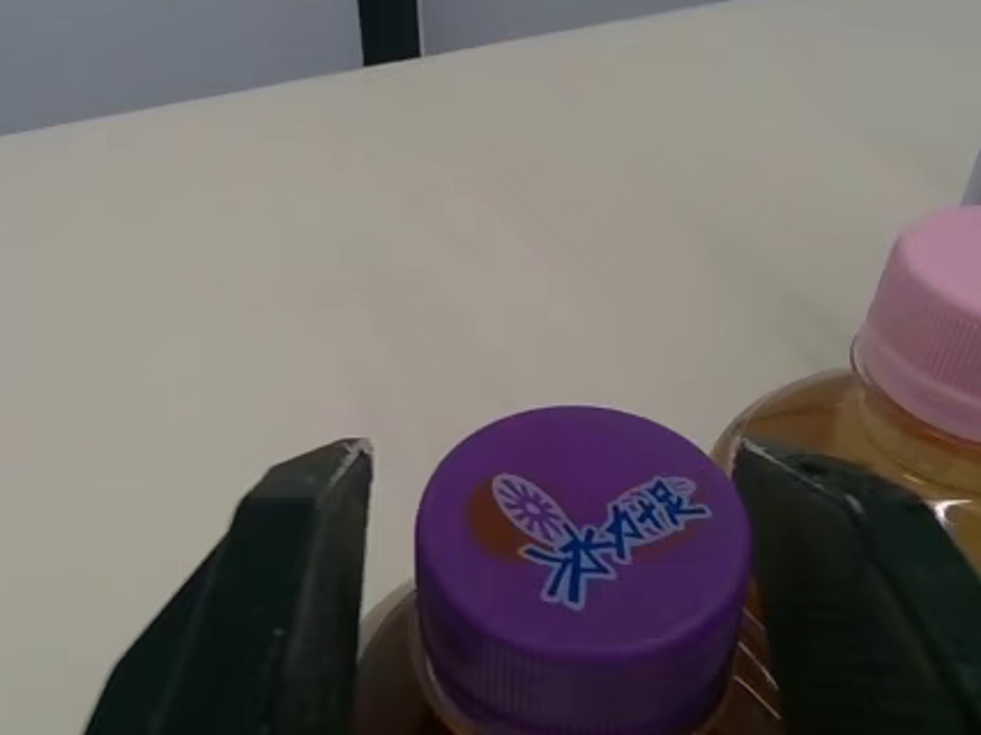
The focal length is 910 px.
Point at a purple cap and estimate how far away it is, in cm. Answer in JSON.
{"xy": [583, 540], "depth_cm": 7.5}
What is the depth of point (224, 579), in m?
0.07
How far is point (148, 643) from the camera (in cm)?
6.6
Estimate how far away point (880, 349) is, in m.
0.11
